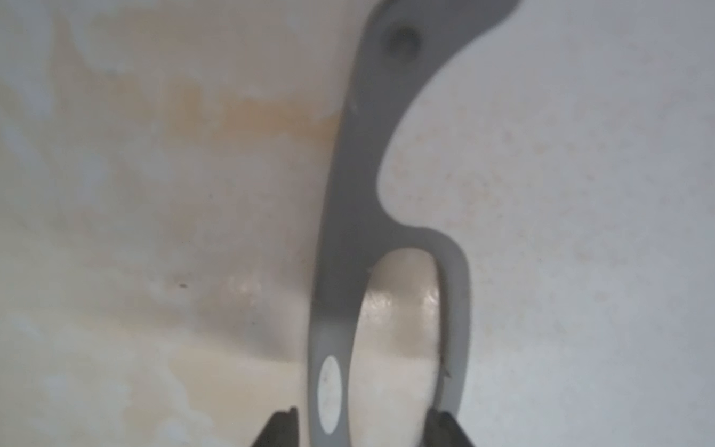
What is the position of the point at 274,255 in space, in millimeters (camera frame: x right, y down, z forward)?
(-20, 7, 87)

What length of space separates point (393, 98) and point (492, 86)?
0.067ft

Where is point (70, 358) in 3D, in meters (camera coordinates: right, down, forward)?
(-0.080, 0.035, 0.098)

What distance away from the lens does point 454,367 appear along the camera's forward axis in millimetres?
103

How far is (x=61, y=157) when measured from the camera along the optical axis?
76 mm

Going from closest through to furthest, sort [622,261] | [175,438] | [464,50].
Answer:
[464,50]
[622,261]
[175,438]

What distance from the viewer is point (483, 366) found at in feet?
0.340

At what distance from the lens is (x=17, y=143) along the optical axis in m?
0.074

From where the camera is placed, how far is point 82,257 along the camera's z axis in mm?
86

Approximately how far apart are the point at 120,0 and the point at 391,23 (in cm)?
5.2

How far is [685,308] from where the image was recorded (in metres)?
0.098

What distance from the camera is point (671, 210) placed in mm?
87

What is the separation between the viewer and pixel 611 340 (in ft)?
0.333

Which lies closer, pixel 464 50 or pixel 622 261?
pixel 464 50

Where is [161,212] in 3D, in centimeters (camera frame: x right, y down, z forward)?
(-4.6, -0.3, 8.2)

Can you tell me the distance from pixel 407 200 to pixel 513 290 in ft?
0.120

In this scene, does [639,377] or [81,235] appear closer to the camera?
[81,235]

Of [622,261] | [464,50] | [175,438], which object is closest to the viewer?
[464,50]

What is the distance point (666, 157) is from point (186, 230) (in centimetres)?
11.0

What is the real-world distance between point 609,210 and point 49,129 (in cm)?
12.6

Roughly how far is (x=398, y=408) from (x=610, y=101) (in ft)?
0.303

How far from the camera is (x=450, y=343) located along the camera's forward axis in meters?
0.100

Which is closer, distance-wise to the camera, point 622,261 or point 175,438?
point 622,261
